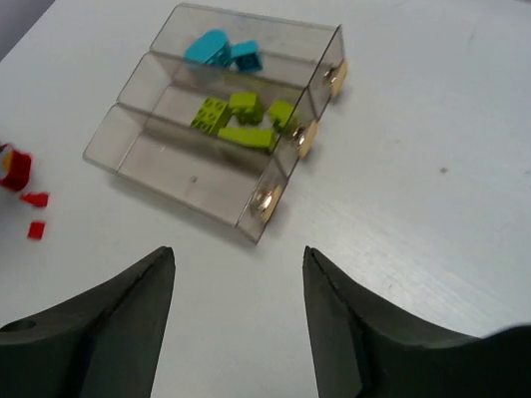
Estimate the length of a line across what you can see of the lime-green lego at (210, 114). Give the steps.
Physical size ≈ 3.6 cm
Edges: (200, 109), (226, 123)
Size in pixels = √((226 − 200)² + (123 − 109)²) = 30 px
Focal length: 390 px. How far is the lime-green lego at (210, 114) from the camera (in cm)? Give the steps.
Distance = focal length × physical size ÷ size in pixels = 390 × 3.6 ÷ 30 = 46.8 cm
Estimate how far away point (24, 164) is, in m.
0.557
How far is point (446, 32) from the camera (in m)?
0.437
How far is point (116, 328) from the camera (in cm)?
8.9
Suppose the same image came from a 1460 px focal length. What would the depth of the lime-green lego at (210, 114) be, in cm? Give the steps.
Distance = focal length × physical size ÷ size in pixels = 1460 × 3.6 ÷ 30 = 175.2 cm
